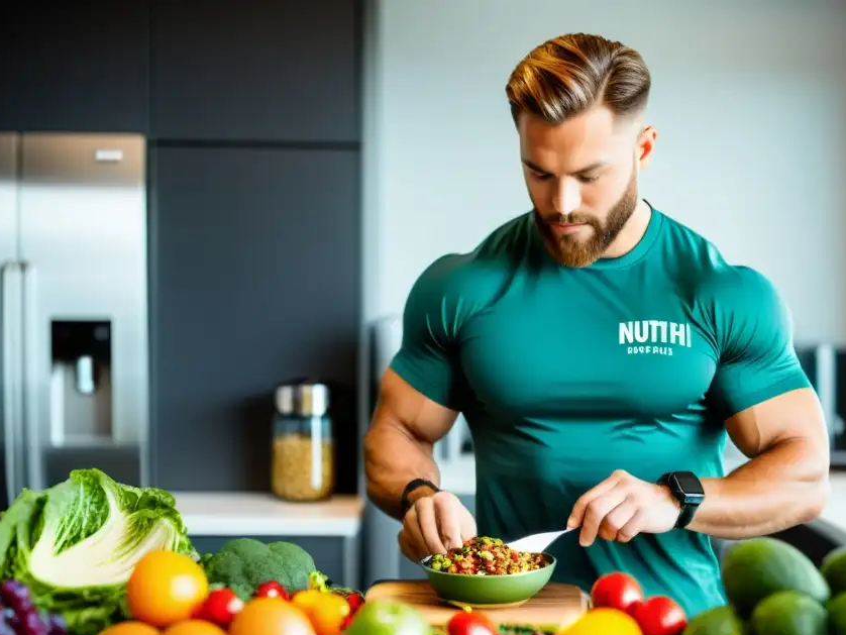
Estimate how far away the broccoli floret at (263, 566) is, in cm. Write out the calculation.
Endpoints: (206, 572), (313, 560)
Real span ≈ 14.5 cm
Span in the image = √((313 − 206)² + (572 − 560)²) = 108 px
Focal length ≈ 1150 px
Distance = focal length × real span ÷ span in the image = 1150 × 14.5 ÷ 108 = 154.4 cm
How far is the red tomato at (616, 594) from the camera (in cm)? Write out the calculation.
Endpoints: (590, 594), (643, 594)
Real span ≈ 6.8 cm
Span in the image = 643 − 590 = 53 px
Distance = focal length × real span ÷ span in the image = 1150 × 6.8 ÷ 53 = 147.5 cm
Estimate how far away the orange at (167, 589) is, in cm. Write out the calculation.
Endpoints: (126, 588), (209, 588)
Real span ≈ 9.4 cm
Span in the image = 209 − 126 = 83 px
Distance = focal length × real span ÷ span in the image = 1150 × 9.4 ÷ 83 = 130.2 cm
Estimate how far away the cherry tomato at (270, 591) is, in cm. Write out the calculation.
Endpoints: (253, 593), (289, 595)
Real span ≈ 4.4 cm
Span in the image = √((289 − 253)² + (595 − 593)²) = 36 px
Distance = focal length × real span ÷ span in the image = 1150 × 4.4 ÷ 36 = 140.6 cm
